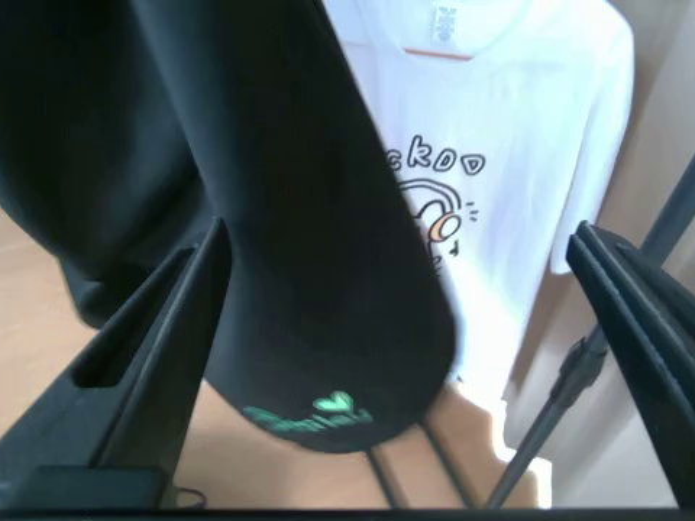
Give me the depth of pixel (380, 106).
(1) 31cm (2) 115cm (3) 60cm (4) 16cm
(3)
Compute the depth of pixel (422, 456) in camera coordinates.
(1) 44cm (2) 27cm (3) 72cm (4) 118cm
(4)
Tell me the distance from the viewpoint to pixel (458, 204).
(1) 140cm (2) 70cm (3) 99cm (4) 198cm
(2)
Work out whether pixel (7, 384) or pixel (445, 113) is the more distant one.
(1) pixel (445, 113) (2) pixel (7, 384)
(2)
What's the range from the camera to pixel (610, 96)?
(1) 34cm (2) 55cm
(2)
